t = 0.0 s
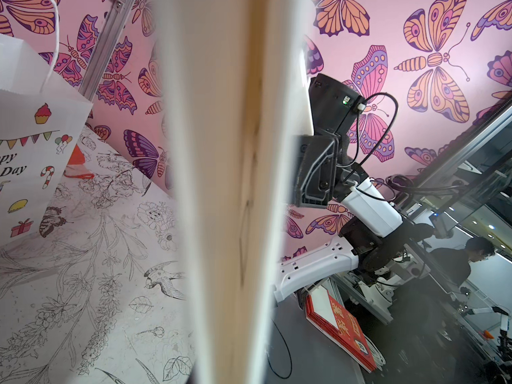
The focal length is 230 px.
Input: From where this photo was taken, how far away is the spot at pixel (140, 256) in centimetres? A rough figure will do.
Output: 50
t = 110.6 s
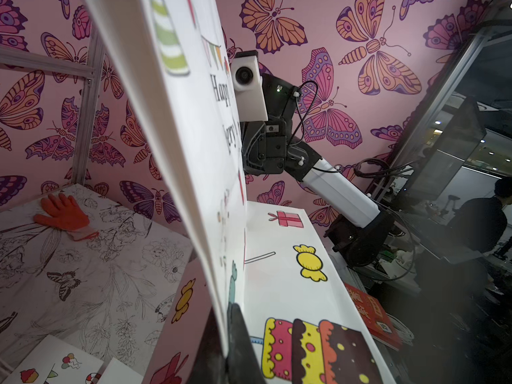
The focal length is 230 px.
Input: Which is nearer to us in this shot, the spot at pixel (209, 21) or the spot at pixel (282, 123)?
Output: spot at pixel (209, 21)
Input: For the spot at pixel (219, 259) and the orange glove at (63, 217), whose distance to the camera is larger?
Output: orange glove at (63, 217)
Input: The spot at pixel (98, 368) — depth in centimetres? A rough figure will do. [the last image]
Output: 39
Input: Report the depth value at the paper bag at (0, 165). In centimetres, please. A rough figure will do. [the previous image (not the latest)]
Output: 23
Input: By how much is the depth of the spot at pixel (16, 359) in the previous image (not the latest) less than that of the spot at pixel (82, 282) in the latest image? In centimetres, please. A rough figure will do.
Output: 25
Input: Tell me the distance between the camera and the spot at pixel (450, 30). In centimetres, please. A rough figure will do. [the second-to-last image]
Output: 60
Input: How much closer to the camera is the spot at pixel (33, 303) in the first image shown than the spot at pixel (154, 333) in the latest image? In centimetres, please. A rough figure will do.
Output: 19
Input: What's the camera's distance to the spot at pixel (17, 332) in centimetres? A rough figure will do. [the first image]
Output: 27
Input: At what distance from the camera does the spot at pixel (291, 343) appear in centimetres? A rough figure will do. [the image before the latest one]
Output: 64
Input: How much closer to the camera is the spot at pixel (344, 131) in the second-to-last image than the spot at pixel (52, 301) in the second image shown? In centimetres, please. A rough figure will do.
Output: 14
